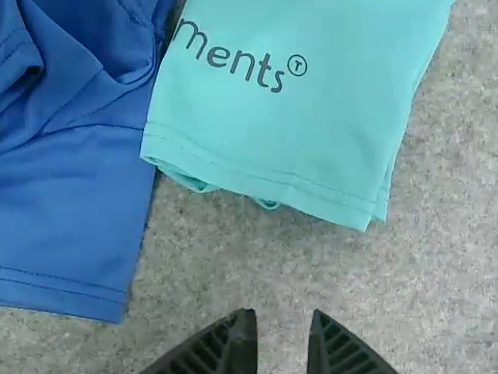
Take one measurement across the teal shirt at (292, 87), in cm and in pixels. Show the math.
Real span ≈ 13.5 cm
Edges: (164, 58), (409, 115)
Span in pixels = √((409 - 164)² + (115 - 58)²) = 252 px
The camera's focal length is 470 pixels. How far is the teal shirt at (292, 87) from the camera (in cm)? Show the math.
Depth = focal length × real span / span in pixels = 470 × 13.5 / 252 = 25.2 cm
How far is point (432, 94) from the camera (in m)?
0.30
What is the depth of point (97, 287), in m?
0.25
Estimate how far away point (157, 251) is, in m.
0.26
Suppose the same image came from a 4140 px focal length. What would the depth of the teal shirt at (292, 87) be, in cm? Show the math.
Depth = focal length × real span / span in pixels = 4140 × 13.5 / 252 = 221.8 cm
